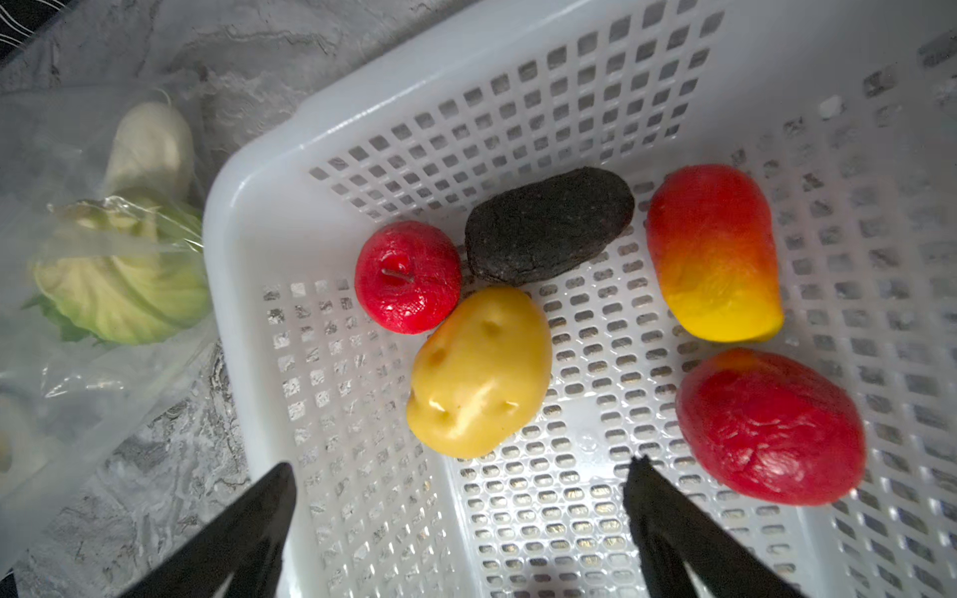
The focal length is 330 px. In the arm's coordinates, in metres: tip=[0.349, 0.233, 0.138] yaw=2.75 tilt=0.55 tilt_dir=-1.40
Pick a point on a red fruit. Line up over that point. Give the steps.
Red fruit: at (772, 428)
Spot straight below the gripper: (503, 399)
Gap right in the picture ≈ 0.102 m
Gap up in the picture ≈ 0.001 m
Picture right, in the arm's axes = (cos(yaw), sin(yaw)) = (cos(2.75), sin(2.75)) = (-0.924, 0.382)
Picture up, in the arm's axes = (-sin(yaw), cos(yaw)) = (-0.382, -0.924)
Move = gap right × picture right + gap up × picture up = 0.102 × (-0.924, 0.382) + 0.001 × (-0.382, -0.924) = (-0.095, 0.038) m
New position = tip + move = (0.349, 0.233) + (-0.095, 0.038) = (0.254, 0.271) m
Length of the move = √((-0.095)² + 0.038²) = 0.102 m
Already lined up (within 0.02 m)? 0.102 ≥ 0.02, so no
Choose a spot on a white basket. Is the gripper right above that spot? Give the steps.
White basket: at (799, 90)
Spot straight below the gripper: (503, 399)
Gap right in the picture ≈ 0.112 m
Gap up in the picture ≈ 0.119 m
Picture right, in the arm's axes = (cos(yaw), sin(yaw)) = (cos(2.75), sin(2.75)) = (-0.924, 0.382)
Picture up, in the arm's axes = (-sin(yaw), cos(yaw)) = (-0.382, -0.924)
Move = gap right × picture right + gap up × picture up = 0.112 × (-0.924, 0.382) + 0.119 × (-0.382, -0.924) = (-0.149, -0.067) m
New position = tip + move = (0.349, 0.233) + (-0.149, -0.067) = (0.200, 0.166) m
Length of the move = √((-0.149)² + (-0.067)²) = 0.163 m
Lined up (within 0.02 m)? 0.163 ≥ 0.02, so no
